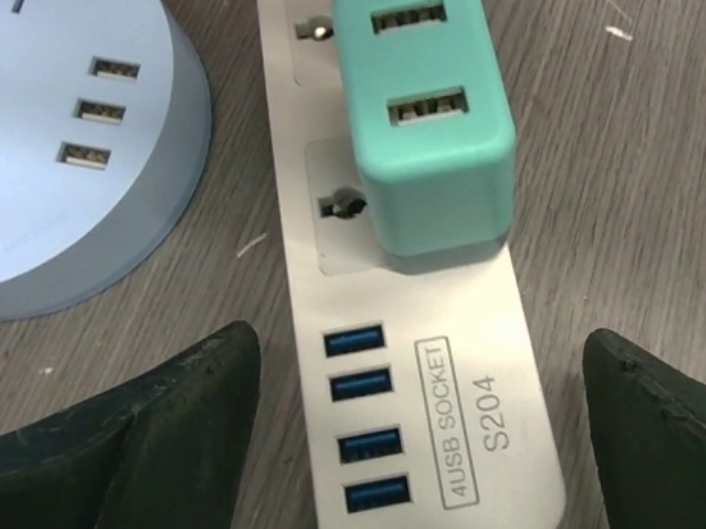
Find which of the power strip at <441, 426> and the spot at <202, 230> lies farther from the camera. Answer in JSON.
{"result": "spot at <202, 230>"}

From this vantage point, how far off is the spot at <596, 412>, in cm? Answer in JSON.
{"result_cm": 13.0}

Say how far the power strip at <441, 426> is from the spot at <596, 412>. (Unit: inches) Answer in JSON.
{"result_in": 1.3}

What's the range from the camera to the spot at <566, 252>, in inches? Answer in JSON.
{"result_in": 6.6}

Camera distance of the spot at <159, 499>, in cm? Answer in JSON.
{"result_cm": 9.7}

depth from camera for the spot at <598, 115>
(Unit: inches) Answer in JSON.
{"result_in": 7.1}

